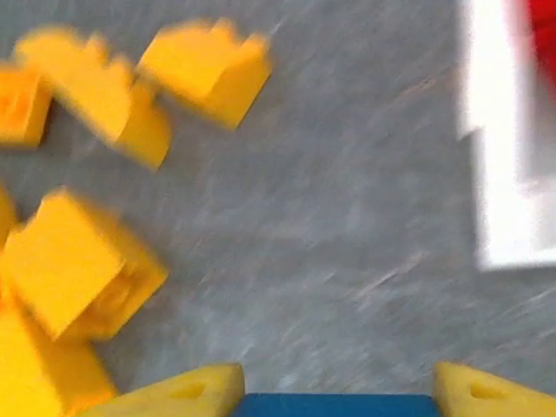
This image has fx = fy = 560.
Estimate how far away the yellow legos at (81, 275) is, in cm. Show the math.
True size ~ 4.9 cm
Edges: (26, 223), (128, 319)
Apparent size = sqrt((128 - 26)**2 + (319 - 223)**2) = 140 px
Depth = focal length * true size / apparent size = 560 * 4.9 / 140 = 19.6 cm
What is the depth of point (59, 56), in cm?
20.7
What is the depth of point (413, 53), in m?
0.216
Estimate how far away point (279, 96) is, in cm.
22.1
